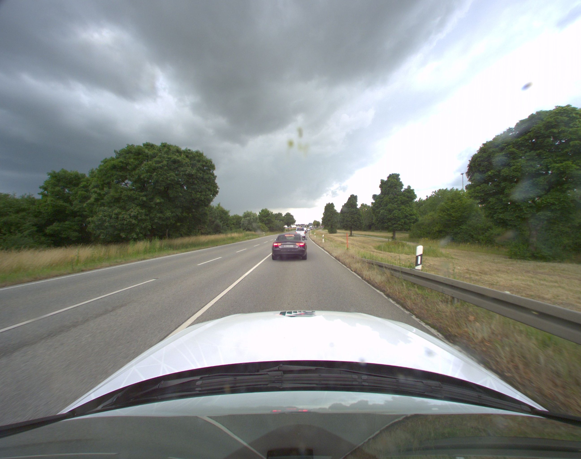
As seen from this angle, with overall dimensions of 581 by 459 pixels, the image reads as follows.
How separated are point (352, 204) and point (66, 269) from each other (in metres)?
50.6

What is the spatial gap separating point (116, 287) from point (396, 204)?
3279cm

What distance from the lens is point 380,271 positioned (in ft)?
22.2

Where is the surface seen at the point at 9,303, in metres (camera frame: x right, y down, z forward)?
(-6.32, 1.65, 4.83)

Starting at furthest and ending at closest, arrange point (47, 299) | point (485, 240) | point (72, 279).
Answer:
point (485, 240) > point (72, 279) > point (47, 299)

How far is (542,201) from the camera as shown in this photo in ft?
43.6

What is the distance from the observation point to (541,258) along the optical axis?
49.3 feet

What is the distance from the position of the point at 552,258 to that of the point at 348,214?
1528 inches

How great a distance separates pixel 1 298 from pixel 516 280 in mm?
18109

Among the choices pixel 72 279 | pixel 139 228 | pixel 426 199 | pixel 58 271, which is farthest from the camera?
pixel 426 199

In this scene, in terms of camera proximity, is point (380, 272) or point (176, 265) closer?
point (380, 272)

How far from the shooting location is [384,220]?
32519 millimetres

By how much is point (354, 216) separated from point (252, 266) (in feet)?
150

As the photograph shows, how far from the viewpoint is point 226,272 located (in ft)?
26.4

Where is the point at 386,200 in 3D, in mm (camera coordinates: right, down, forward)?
(13540, -3964, 31954)

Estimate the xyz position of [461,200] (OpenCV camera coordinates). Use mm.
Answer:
(25459, -4247, 33210)

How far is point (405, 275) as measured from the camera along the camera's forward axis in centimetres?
545

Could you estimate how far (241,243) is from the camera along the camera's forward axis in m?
26.9

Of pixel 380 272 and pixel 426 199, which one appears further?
pixel 426 199

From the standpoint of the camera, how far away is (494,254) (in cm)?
1901

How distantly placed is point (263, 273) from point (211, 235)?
31410mm

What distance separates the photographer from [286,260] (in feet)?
36.1

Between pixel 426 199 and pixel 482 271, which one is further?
pixel 426 199
